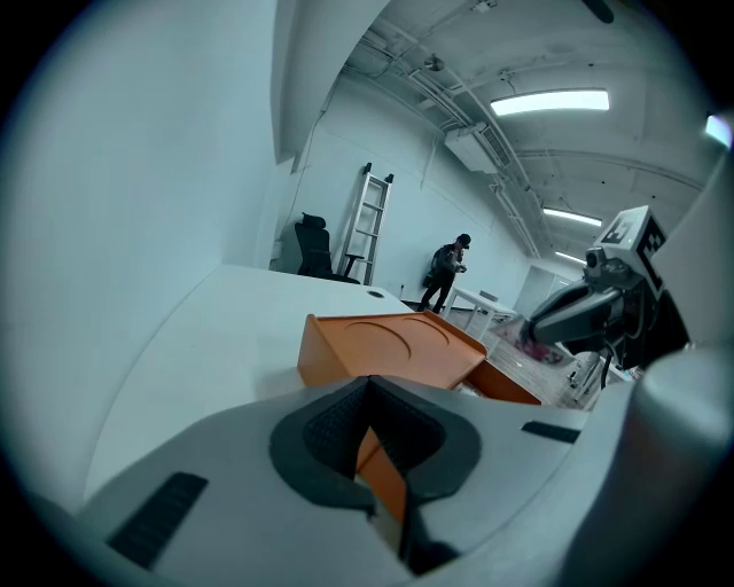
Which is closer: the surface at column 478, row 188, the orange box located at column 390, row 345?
orange box located at column 390, row 345

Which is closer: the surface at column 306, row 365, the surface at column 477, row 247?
surface at column 306, row 365

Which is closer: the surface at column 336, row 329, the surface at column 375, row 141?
surface at column 336, row 329

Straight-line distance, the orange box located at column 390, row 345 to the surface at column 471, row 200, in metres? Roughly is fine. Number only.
4.2

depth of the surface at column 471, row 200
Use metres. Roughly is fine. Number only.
3.1

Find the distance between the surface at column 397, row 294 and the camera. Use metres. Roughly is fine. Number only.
3.2

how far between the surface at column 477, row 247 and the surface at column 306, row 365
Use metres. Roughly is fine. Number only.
4.6

